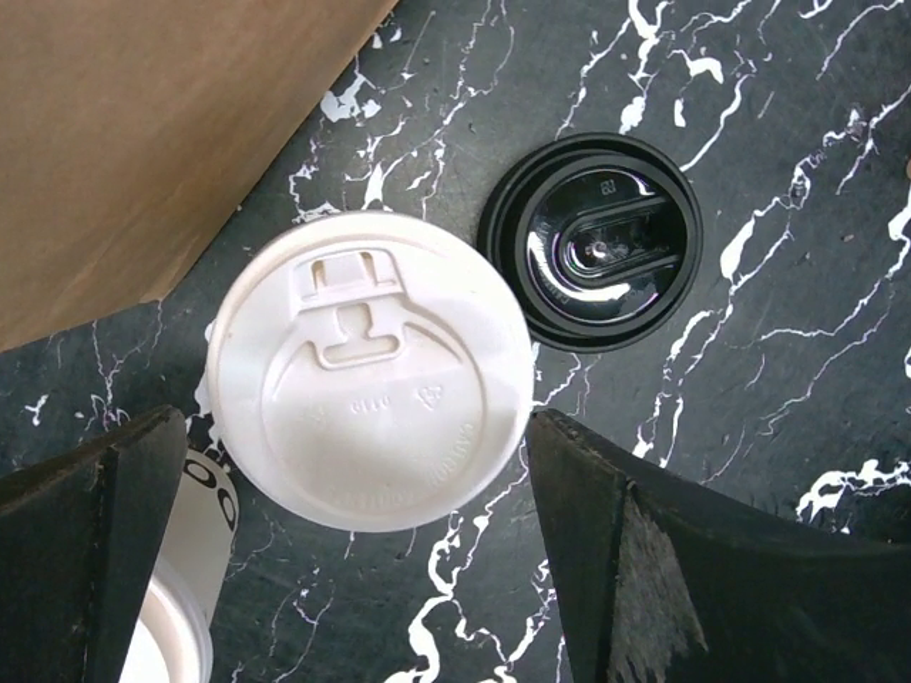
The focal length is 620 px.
Question: Which of the black lid @ 590,224 and the cup @ 171,655 is at the greater distance from the camera?
[A] the cup
[B] the black lid
Answer: B

Question: Any idea how wide the round white plastic sip lid @ 372,359 is?
[A] 2 inches
[B] 13 inches
[C] 3 inches
[D] 7 inches
Answer: C

Question: Can you tell how far the round white plastic sip lid @ 372,359 is from the camera?
[A] 6 inches
[B] 13 inches
Answer: A

